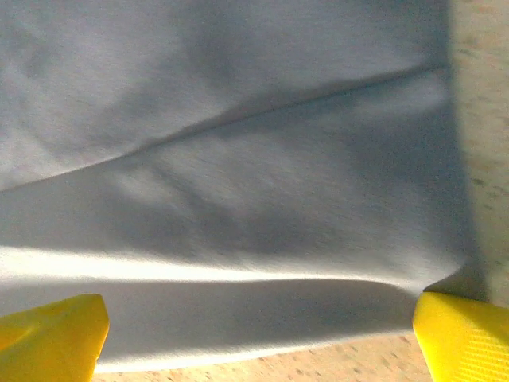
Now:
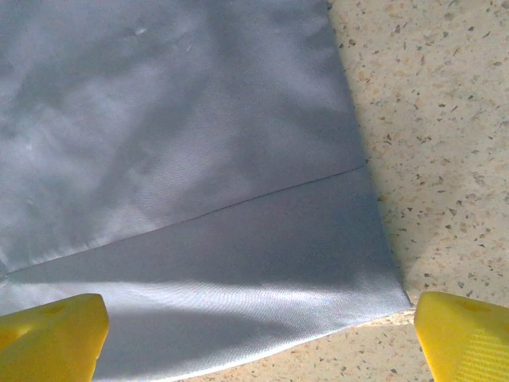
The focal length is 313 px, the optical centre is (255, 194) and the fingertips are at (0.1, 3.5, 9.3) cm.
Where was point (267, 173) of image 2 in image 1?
[252, 78]
